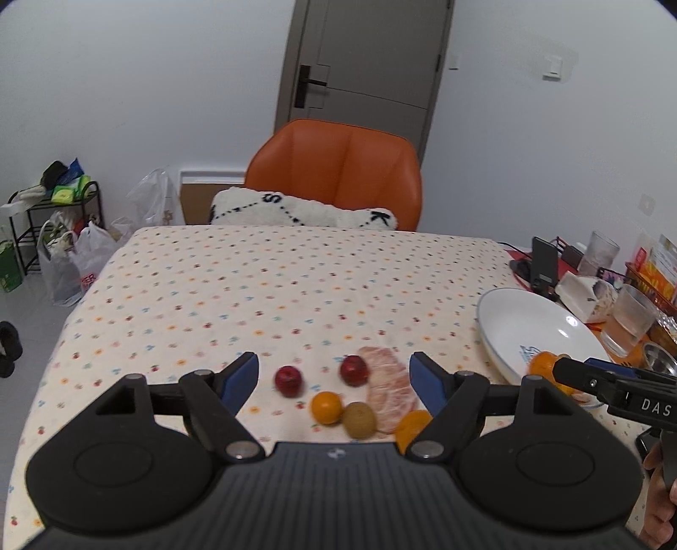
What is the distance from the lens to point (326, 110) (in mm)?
1473

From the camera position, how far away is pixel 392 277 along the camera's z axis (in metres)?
0.428

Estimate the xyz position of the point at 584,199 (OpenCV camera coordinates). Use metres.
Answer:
(0.817, -0.275, 0.772)

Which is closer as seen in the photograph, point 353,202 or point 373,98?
point 353,202

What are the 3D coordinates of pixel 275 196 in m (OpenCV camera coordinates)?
(-0.152, -0.216, 0.755)

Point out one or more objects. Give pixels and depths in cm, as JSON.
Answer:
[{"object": "kiwi", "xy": [359, 419], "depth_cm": 20.7}, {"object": "orange chair", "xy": [339, 174], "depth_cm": 82.8}]

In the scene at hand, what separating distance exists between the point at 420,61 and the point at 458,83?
263 millimetres

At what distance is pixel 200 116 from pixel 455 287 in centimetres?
150.4

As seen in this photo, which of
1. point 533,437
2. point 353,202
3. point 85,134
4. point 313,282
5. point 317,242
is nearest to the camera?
point 533,437

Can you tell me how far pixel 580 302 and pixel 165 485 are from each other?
0.559 metres

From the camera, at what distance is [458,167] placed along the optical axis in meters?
1.427

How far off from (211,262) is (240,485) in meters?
0.374

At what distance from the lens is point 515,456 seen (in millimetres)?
51

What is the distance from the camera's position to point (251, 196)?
750mm

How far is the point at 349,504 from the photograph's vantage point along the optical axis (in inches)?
1.75

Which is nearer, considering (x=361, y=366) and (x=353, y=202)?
(x=361, y=366)

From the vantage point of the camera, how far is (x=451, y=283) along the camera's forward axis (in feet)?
1.436

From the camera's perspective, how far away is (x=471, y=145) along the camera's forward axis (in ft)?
4.336
